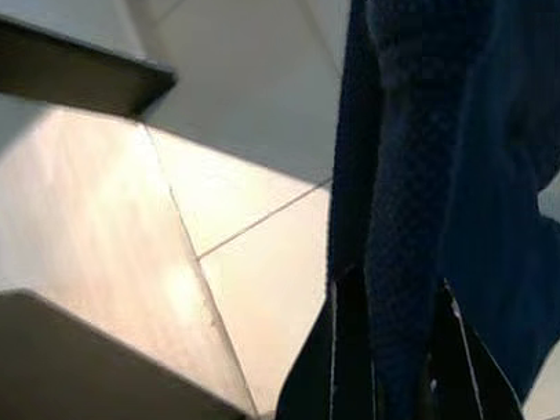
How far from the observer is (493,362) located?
2.82 inches

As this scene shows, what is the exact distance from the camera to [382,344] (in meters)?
0.074

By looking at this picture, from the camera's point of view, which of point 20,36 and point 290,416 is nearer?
point 290,416

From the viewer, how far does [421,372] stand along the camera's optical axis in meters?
0.073

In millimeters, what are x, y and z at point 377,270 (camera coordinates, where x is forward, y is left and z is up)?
(74, -13, -8)

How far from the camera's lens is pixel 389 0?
69mm

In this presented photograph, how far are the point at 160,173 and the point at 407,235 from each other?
113.0 centimetres

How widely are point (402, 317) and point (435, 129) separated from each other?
0.98 inches

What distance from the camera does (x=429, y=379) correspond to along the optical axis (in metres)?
0.070

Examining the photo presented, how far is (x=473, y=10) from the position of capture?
66 millimetres

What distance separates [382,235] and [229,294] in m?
1.056

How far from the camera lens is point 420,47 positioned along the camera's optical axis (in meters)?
0.067

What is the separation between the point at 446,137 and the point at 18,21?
103.0 cm

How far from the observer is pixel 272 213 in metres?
1.065

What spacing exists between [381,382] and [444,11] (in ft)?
0.158

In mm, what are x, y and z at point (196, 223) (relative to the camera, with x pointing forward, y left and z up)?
(1144, 165, -26)

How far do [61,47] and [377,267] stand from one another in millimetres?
1052

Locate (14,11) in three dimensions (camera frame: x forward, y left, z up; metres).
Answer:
(0.948, 0.427, 0.321)

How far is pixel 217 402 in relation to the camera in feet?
3.443

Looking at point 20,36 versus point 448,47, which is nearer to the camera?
point 448,47
